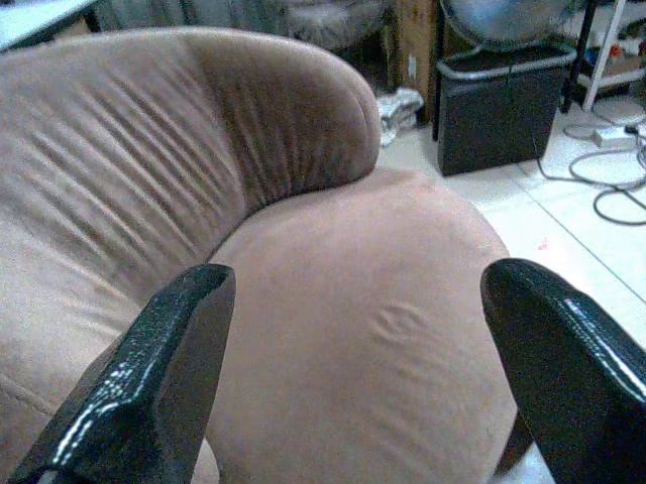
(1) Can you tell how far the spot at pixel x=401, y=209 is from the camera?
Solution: The depth is 72.5 cm.
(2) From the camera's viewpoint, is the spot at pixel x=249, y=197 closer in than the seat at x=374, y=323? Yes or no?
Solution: no
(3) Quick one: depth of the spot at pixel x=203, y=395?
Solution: Estimated at 7.9 cm.
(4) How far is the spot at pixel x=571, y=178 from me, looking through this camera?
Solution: Somewhere near 131.1 cm.
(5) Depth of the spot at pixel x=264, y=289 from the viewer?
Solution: Close to 63.0 cm.
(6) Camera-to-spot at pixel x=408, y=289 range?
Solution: I'd estimate 57.1 cm.
